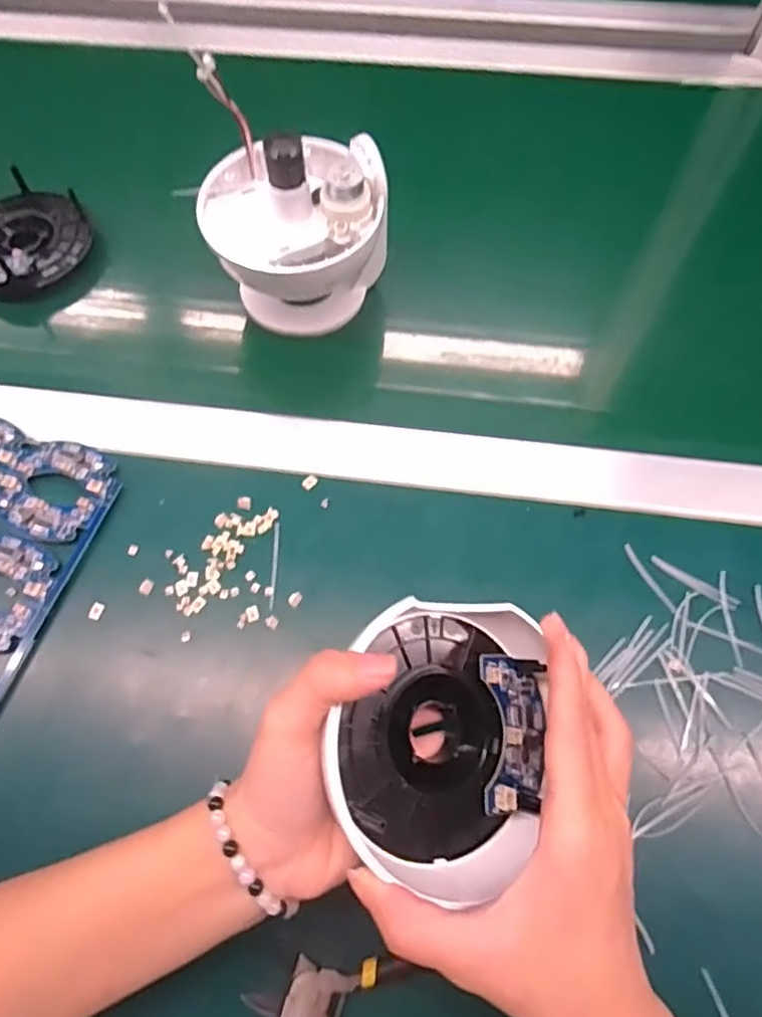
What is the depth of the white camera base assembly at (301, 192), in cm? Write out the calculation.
Edge pixels: (190, 52), (343, 326)
True span ~ 21.1 cm
Span in pixels = sqrt((343 - 190)**2 + (326 - 52)**2) = 314 px
Focal length ~ 620 px
Depth = focal length * true span / span in pixels = 620 * 21.1 / 314 = 41.7 cm
